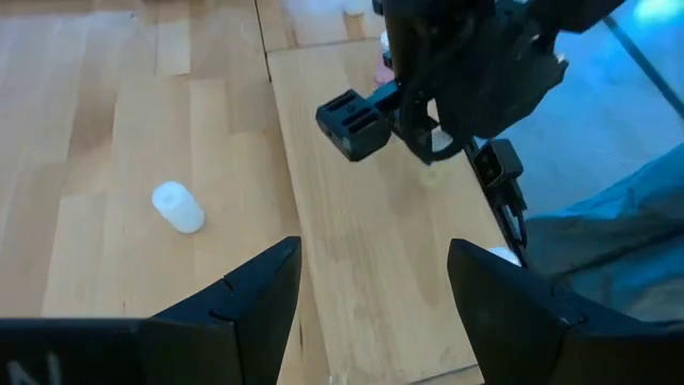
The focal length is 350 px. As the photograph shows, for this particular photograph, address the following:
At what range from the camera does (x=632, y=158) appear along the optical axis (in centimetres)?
154.0

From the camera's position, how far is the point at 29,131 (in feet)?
1.370

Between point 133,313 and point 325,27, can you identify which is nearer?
point 133,313

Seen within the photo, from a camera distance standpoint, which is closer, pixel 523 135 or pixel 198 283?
pixel 198 283

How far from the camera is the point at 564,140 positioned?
155.4 cm

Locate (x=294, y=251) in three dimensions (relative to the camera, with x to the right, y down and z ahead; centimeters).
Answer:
(-1.4, 1.5, 9.4)

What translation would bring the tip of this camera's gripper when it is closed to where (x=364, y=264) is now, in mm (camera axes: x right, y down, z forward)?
(9, 46, 218)

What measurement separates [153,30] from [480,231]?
0.534 meters

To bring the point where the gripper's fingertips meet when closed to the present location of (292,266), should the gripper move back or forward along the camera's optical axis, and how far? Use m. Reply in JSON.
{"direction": "back", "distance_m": 0.018}

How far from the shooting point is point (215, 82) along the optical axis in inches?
18.64

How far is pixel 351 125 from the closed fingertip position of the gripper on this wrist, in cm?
13.5

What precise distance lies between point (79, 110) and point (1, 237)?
17.3cm

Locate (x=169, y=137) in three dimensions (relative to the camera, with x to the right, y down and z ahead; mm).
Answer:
(-219, -72, 428)

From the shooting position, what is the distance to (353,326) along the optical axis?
0.989 feet

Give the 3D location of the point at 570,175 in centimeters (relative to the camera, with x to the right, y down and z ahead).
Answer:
(96.2, -8.4, 146.5)

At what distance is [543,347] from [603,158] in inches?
72.76

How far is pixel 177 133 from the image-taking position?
0.432 m

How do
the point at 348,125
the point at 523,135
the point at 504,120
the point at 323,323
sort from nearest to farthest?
the point at 504,120 < the point at 348,125 < the point at 323,323 < the point at 523,135

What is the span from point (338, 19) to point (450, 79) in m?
0.399

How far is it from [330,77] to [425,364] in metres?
0.333

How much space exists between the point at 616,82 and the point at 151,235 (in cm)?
221.2

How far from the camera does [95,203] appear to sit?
0.382 metres

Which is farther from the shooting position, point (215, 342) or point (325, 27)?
point (325, 27)

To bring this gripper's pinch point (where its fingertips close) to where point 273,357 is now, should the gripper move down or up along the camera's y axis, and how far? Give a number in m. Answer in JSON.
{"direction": "down", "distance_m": 0.018}

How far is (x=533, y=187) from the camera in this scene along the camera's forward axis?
142.2cm

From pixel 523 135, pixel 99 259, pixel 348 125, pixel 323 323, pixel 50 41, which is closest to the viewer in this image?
pixel 348 125

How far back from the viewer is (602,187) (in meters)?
1.454
